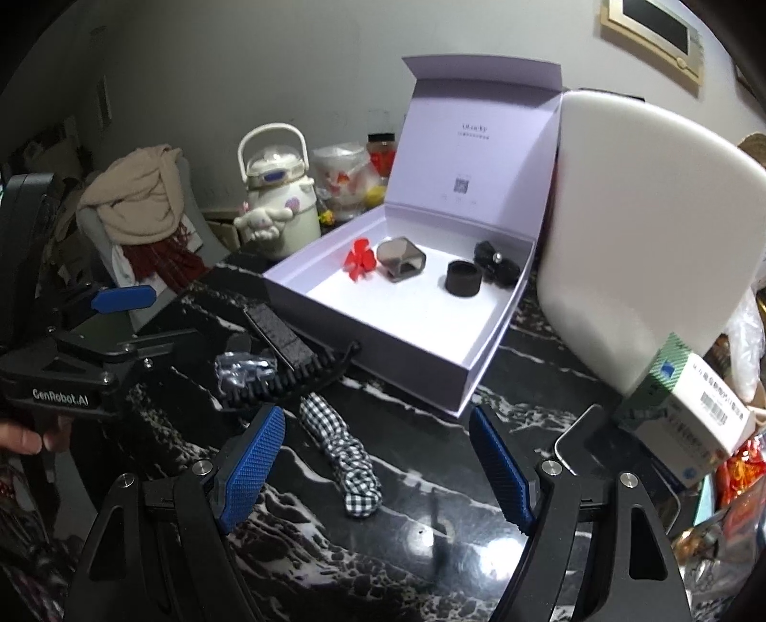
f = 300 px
Suppose someone exchanges the positions of the phone and the grey cube at <400, 261>; where would the grey cube at <400, 261> sit relative to the phone in the photo, right or left? -> right
Filling the blank in 'the red propeller is to the ___ of the phone', which word makes it true, right or left? -> left
Suppose the gripper picks items starting from the bottom of the frame and working up. Which of the grey cube at <400, 261> or the checkered cloth roll does it pick first? -> the checkered cloth roll
